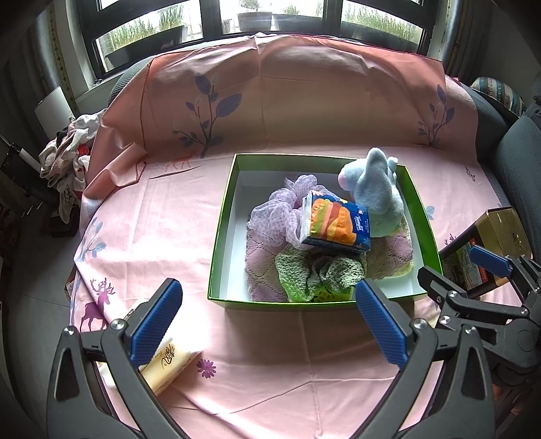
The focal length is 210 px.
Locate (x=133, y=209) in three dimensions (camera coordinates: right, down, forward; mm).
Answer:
(-252, -21, 318)

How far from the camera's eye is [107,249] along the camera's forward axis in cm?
27.2

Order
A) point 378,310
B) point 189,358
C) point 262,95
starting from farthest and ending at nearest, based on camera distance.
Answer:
point 262,95 → point 189,358 → point 378,310

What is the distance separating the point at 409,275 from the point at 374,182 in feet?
0.510

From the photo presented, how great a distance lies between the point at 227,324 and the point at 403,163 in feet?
1.495

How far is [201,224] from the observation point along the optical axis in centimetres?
30.6

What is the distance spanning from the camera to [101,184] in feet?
1.050

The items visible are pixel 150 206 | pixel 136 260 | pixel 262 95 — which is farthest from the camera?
pixel 262 95

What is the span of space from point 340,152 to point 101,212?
1.677 feet

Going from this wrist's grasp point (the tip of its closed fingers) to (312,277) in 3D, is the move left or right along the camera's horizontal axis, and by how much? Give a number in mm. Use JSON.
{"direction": "right", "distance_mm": 42}

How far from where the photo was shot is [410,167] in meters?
0.374

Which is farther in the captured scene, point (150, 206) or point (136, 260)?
point (150, 206)

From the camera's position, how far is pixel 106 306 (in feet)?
0.694

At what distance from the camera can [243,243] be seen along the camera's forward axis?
288 millimetres

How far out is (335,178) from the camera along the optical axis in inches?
11.99

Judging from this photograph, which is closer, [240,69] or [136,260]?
[136,260]

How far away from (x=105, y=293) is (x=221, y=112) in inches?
15.81

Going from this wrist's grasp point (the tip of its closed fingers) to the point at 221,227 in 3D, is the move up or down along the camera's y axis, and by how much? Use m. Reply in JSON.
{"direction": "up", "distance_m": 0.027}

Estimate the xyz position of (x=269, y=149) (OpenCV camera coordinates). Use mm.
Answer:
(-4, -148, 412)

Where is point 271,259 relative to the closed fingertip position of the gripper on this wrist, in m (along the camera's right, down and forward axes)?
(0.001, 0.013, 0.127)

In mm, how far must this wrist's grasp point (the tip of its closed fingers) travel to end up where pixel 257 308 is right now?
110

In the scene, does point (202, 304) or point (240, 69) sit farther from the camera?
point (240, 69)

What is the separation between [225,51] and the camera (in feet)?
1.065

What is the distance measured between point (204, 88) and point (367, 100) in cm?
35.7

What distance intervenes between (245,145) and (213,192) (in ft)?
0.486

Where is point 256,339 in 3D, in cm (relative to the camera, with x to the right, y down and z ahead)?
(-1.8, 14.4, 22.3)

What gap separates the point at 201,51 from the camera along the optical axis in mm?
326
